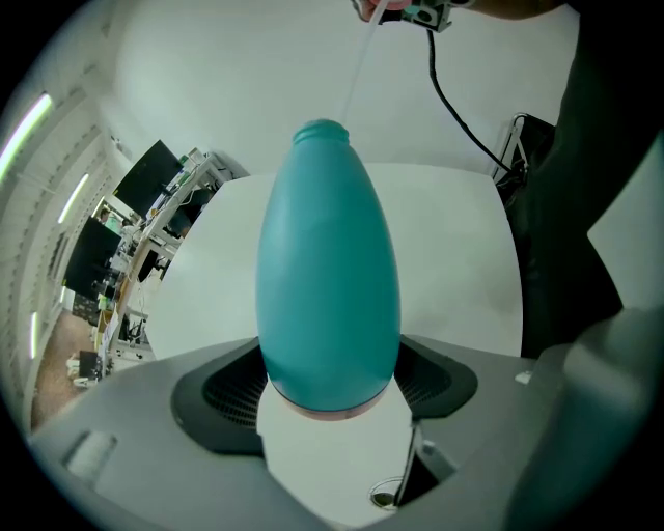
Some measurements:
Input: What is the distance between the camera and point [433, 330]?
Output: about 14.7 centimeters
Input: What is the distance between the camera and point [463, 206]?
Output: about 19.6 centimeters
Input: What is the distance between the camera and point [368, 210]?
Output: about 5.3 centimeters
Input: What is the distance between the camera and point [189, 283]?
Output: about 30.1 centimeters
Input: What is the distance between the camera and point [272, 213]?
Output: about 5.6 centimeters
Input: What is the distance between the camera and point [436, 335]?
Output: about 14.4 centimeters
